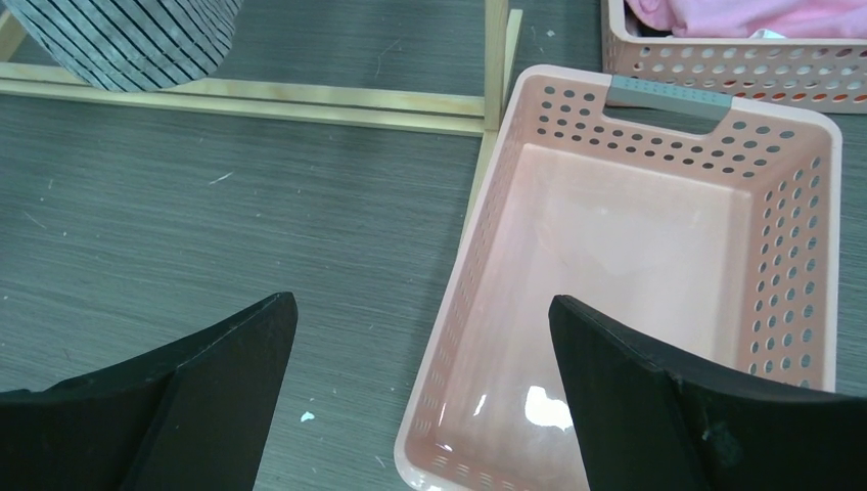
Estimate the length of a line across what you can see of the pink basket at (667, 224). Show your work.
Physical size: about 21.1 cm
Opposite edges: (452, 273), (835, 330)
Size in the image = sqrt((835 - 452)^2 + (330 - 273)^2) = 387 px
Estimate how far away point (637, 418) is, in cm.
8.9
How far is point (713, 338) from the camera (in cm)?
31.9
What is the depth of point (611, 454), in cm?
10.1
